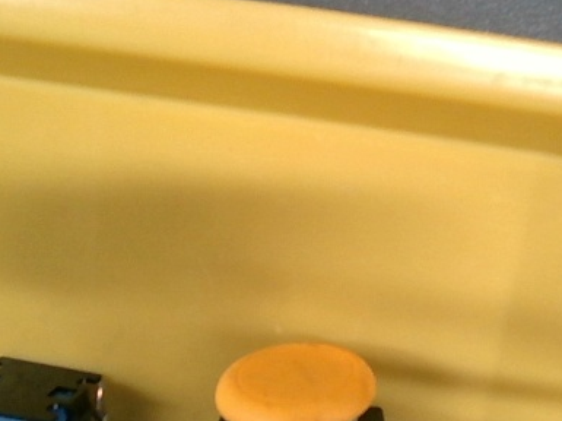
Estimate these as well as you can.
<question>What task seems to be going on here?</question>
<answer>Unclear, possibly picking up small parts</answer>
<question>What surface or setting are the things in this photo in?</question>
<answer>A smooth yellow tray or bin</answer>
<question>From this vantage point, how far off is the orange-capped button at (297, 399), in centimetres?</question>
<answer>It's 13.2 centimeters away.</answer>
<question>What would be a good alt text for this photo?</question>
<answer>A rounded orange object and part of a black electronic-looking device sit at the bottom edge of the view, against a yellow tray-like surface.</answer>
